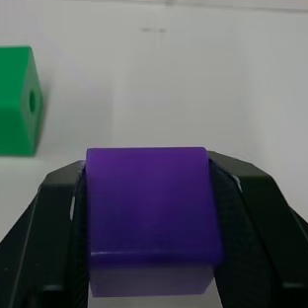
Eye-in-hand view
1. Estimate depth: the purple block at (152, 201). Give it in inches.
Around 3 inches
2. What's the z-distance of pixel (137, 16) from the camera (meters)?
Around 0.19 meters
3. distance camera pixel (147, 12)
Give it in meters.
Around 0.19 meters
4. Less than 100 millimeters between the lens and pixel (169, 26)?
No
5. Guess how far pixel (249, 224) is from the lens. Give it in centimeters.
Around 7 centimeters
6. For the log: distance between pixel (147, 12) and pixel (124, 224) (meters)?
Around 0.14 meters
